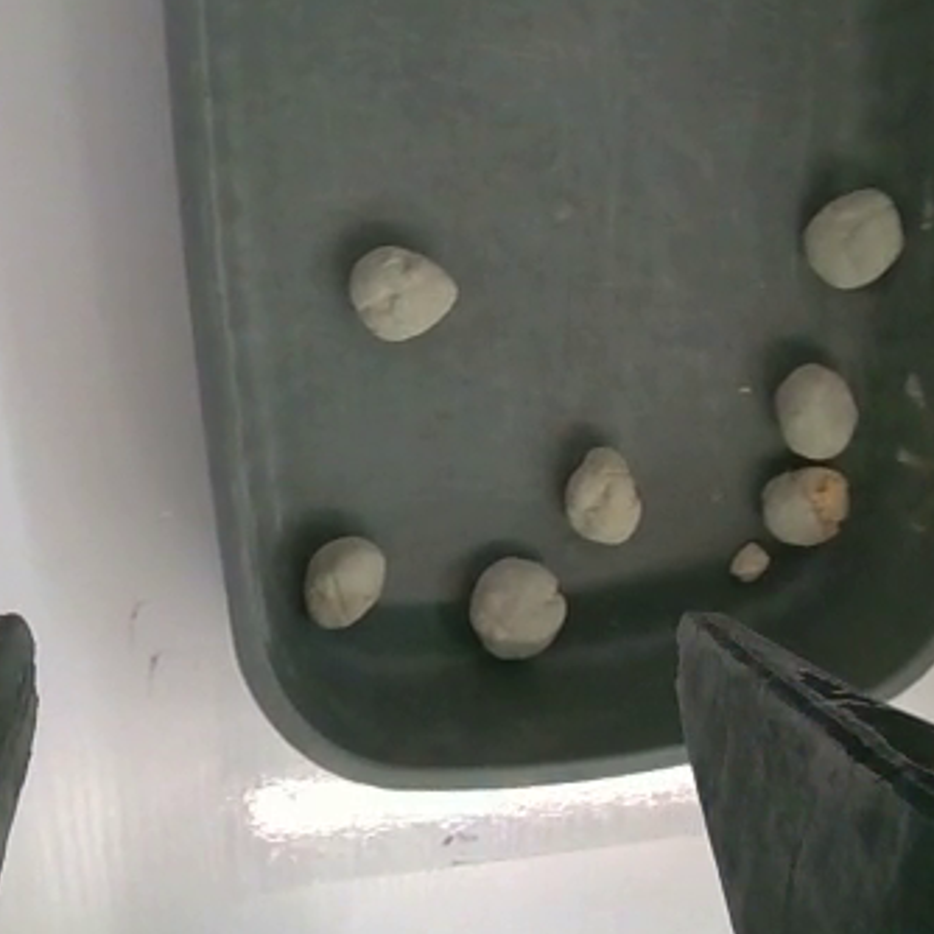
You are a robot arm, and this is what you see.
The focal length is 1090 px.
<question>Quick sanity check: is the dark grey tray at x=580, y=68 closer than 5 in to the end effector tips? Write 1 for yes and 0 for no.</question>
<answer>0</answer>
